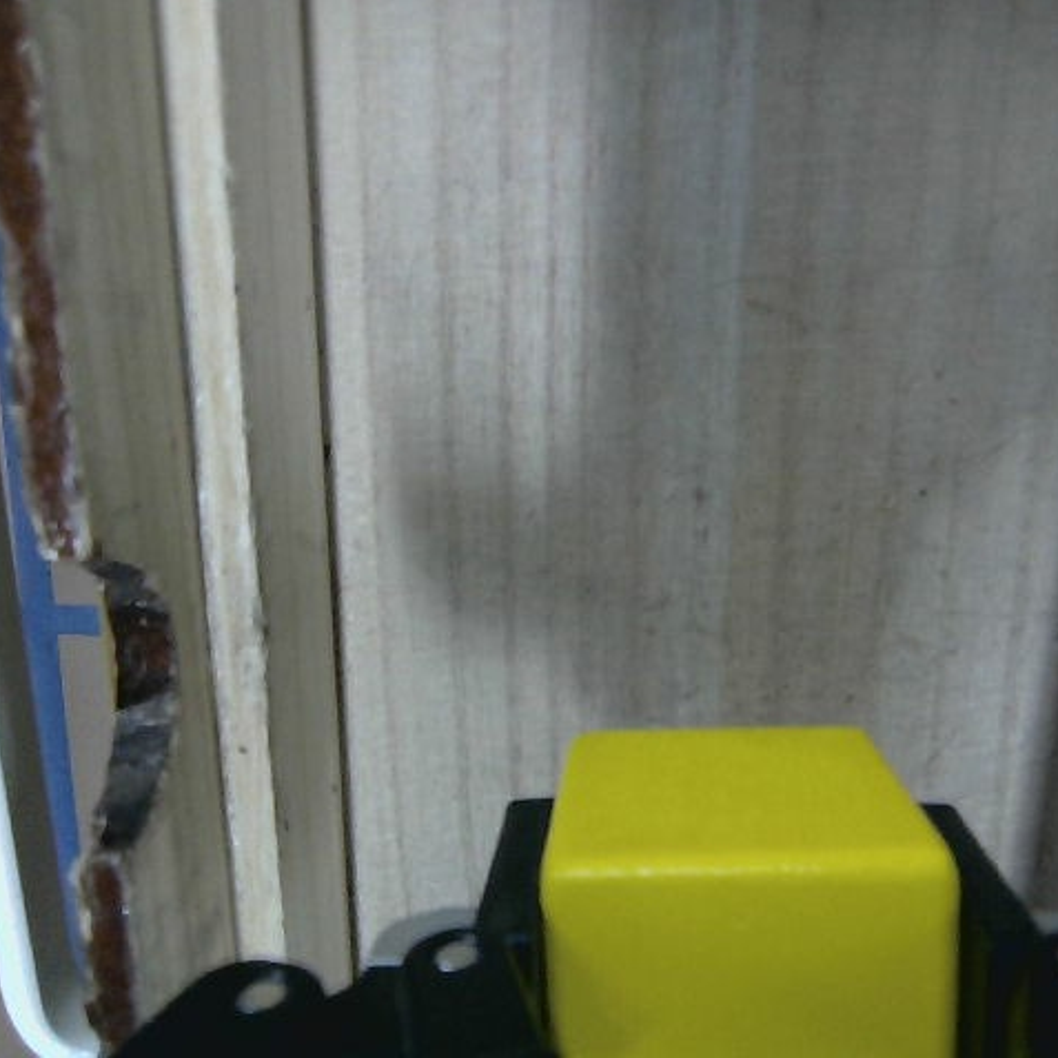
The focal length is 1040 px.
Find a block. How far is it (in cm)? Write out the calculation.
Position in the image: (750, 890)
Edge pixels: (544, 892), (957, 892)
Span in pixels = 957 - 544 = 413 px
Physical span: about 4.9 cm
Distance = focal length * physical span / span in pixels = 1040 * 4.9 / 413 = 12.3 cm
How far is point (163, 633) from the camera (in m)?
0.146
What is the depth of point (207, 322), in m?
0.146
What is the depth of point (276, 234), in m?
0.160
